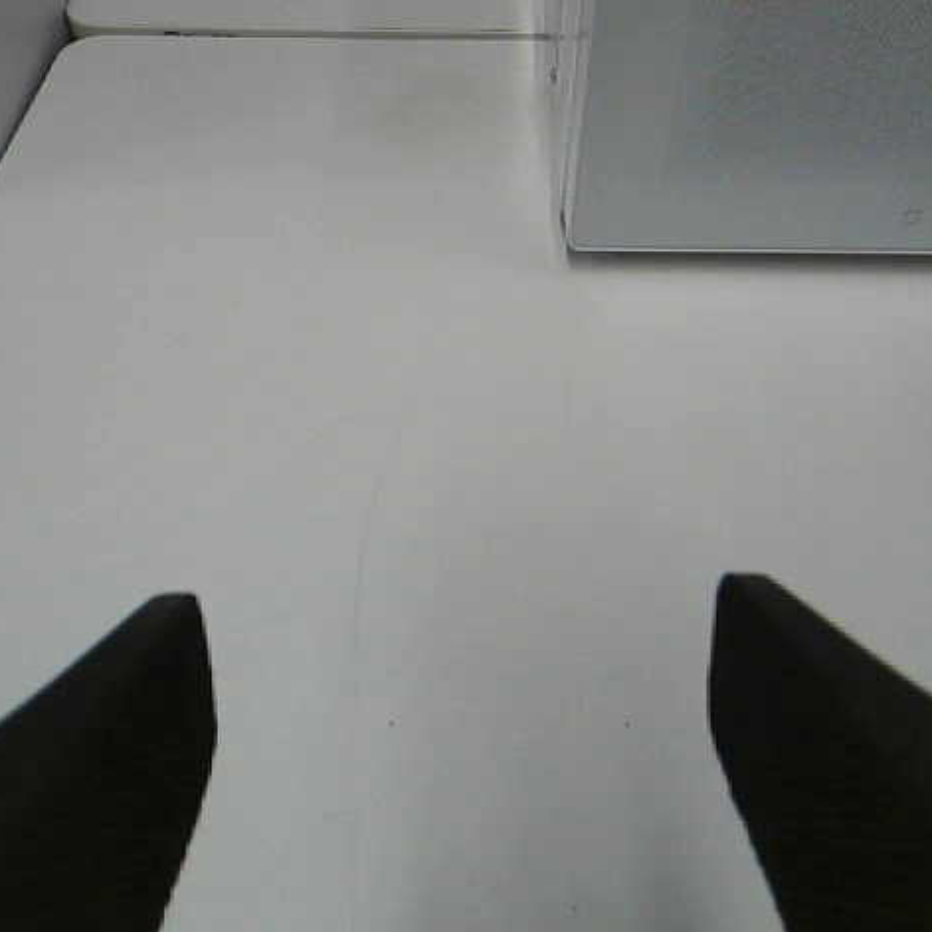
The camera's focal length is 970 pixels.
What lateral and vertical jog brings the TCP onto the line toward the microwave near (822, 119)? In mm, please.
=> 172 to the right / 46 up
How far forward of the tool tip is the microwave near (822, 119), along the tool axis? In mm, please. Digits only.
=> 373
